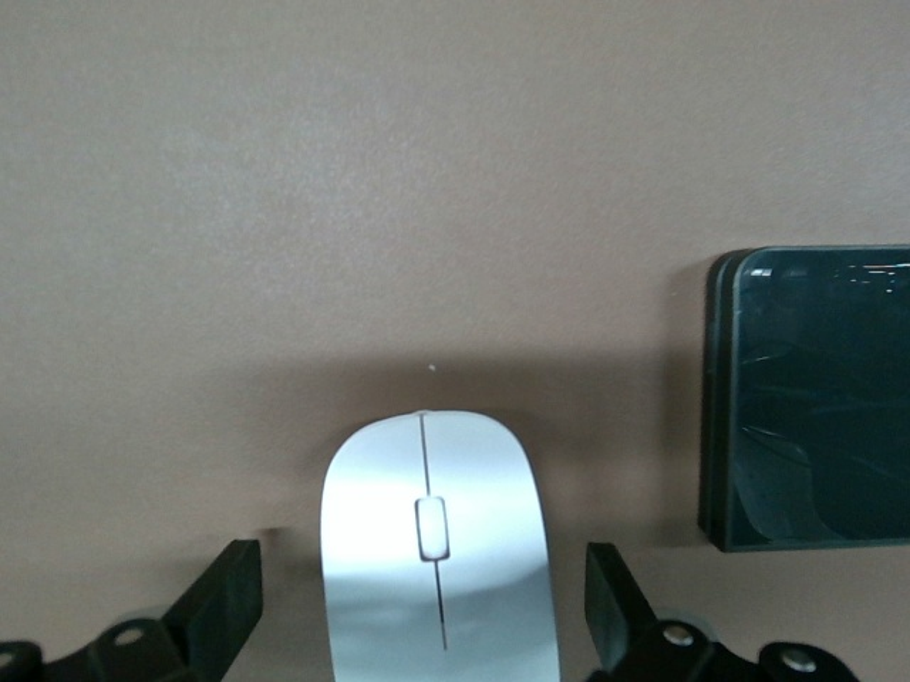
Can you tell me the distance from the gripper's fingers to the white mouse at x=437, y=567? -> 27 millimetres
